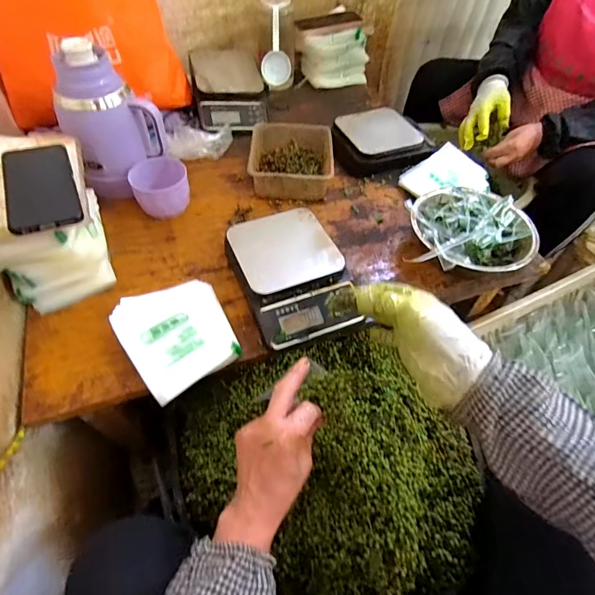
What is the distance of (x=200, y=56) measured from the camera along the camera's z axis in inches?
33.53

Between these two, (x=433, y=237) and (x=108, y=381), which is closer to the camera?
(x=108, y=381)

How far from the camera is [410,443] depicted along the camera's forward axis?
493 millimetres

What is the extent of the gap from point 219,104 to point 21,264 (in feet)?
1.770

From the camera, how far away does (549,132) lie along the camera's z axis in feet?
2.789

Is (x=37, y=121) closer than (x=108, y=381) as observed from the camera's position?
No

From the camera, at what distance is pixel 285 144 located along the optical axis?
0.777 m

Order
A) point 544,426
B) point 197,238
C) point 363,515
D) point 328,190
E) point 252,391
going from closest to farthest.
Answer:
point 544,426 < point 363,515 < point 252,391 < point 197,238 < point 328,190

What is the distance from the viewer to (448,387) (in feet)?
1.040

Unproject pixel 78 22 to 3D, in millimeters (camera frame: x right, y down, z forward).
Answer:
(-386, -487, 673)

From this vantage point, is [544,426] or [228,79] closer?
[544,426]

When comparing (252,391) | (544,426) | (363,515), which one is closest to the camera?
(544,426)

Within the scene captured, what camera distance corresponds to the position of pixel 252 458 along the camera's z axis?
0.338 metres

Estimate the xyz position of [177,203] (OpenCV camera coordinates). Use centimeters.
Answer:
(-20.5, -16.1, 65.4)

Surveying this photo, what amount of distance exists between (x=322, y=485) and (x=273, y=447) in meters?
0.159

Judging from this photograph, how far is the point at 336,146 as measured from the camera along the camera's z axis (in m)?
0.800

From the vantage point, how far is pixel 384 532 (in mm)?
434

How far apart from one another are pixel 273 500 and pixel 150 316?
0.292 m

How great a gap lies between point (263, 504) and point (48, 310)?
0.418m

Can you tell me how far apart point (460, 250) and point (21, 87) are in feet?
2.791

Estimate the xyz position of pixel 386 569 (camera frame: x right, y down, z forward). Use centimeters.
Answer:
(10.3, 31.5, 44.1)

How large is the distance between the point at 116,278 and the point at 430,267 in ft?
1.607

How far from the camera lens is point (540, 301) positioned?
76.8 cm
